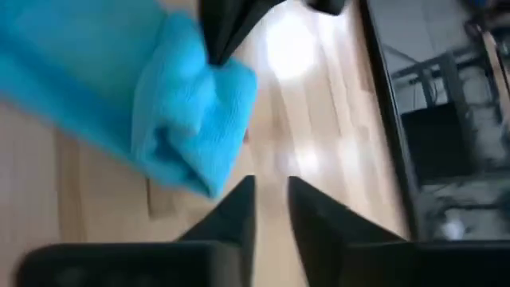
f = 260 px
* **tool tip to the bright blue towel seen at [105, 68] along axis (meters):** 0.062
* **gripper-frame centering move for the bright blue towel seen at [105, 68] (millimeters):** left: 99, then up: 43
